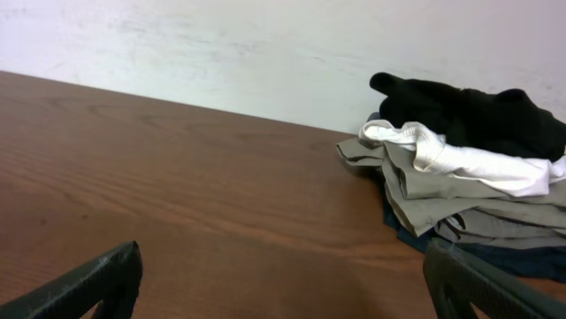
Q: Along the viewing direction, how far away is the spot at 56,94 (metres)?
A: Approximately 0.597 metres
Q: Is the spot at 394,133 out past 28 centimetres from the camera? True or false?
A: True
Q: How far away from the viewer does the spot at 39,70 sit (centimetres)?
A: Approximately 65.5 centimetres
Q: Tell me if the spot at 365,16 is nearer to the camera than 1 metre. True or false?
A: True
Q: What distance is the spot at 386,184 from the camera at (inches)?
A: Approximately 14.9 inches
